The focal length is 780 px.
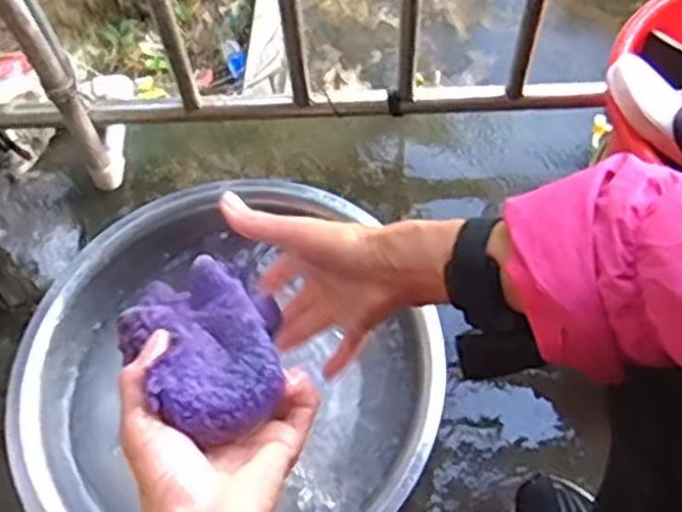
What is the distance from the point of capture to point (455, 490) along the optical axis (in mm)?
861

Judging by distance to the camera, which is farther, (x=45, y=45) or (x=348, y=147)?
(x=348, y=147)

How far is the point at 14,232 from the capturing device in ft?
3.25

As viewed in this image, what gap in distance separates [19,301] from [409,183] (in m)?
0.50

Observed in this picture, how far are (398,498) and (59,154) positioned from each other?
0.66 m

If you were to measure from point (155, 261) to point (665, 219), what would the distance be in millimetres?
661

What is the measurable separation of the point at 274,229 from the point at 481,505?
18.78 inches

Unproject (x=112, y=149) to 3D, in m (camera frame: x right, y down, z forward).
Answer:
(-0.298, -0.143, 1.044)

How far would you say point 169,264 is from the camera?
91.7cm

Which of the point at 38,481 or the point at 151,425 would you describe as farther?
the point at 38,481

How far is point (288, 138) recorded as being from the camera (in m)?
1.08

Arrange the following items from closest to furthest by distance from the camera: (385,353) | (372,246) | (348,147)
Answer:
1. (372,246)
2. (385,353)
3. (348,147)

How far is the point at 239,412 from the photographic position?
1.433 feet

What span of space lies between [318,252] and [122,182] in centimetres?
61.9

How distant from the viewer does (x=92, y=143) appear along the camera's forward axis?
0.96m

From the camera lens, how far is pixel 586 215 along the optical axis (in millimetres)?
394

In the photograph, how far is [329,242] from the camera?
0.50m

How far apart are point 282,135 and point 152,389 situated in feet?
2.29

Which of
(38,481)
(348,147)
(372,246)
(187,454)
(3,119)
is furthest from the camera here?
(348,147)

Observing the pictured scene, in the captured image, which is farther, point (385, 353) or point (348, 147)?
point (348, 147)

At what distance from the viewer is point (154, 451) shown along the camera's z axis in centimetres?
42.2

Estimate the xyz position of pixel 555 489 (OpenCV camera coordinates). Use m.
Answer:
(0.217, 0.231, 0.802)

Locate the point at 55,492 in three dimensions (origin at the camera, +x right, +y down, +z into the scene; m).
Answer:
(-0.259, 0.211, 0.773)
